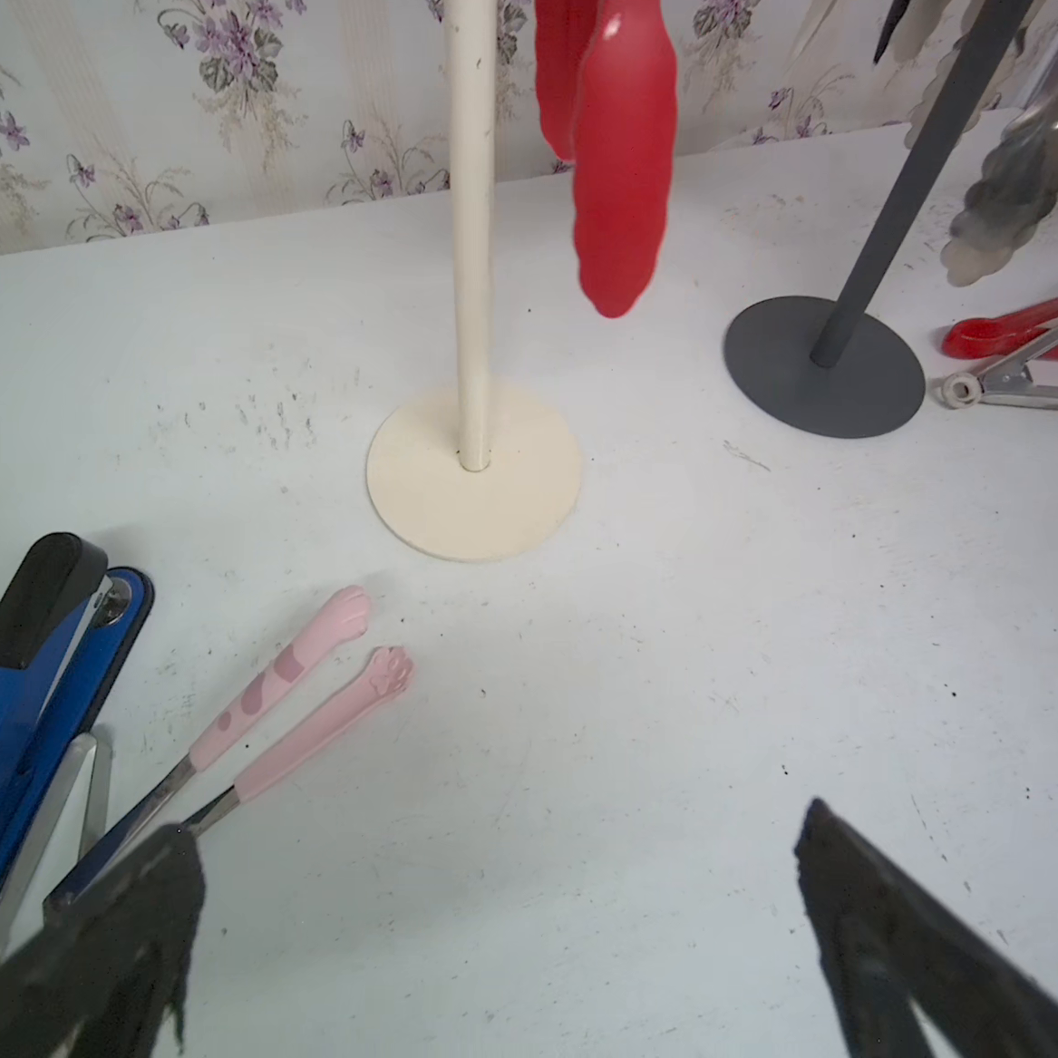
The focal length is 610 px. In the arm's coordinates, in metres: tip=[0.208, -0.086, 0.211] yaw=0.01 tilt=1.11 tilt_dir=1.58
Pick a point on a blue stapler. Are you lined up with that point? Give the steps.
Blue stapler: pixel (72, 610)
Spot straight below the gripper: (504, 940)
Gap right in the picture ≈ -0.210 m
Gap up in the picture ≈ 0.124 m
Picture right, in the arm's axes = (cos(yaw), sin(yaw)) = (cos(0.01), sin(0.01)) = (1.000, 0.010)
Picture up, in the arm's axes = (-sin(yaw), cos(yaw)) = (-0.010, 1.000)
Move = gap right × picture right + gap up × picture up = -0.210 × (1.000, 0.010) + 0.124 × (-0.010, 1.000) = (-0.211, 0.122) m
Goal = tip + move = (0.208, -0.086) + (-0.211, 0.122) = (-0.003, 0.036) m
Distance to move = √((-0.211)² + 0.122²) = 0.244 m
Lined up (within 0.02 m)? 0.244 ≥ 0.02, so no
